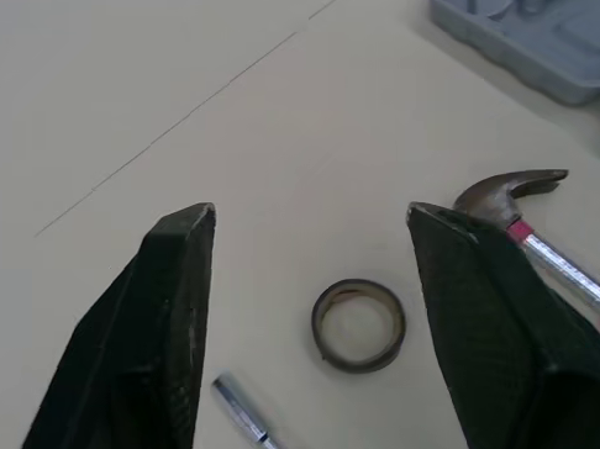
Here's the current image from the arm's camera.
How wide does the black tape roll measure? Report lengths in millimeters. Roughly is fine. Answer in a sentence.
The black tape roll is roughly 41 mm across.

